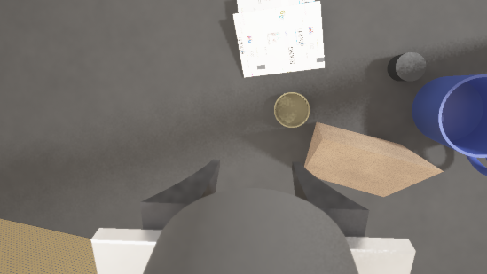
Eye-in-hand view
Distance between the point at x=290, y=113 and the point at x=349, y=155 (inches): 5.5
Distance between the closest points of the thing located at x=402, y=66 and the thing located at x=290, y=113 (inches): 4.8
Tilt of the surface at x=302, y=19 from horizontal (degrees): 18
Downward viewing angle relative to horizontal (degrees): 76
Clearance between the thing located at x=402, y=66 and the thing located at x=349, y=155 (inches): 3.5
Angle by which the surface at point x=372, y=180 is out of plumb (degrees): 31
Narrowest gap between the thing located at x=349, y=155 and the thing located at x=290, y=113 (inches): 0.6
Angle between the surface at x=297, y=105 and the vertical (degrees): 90
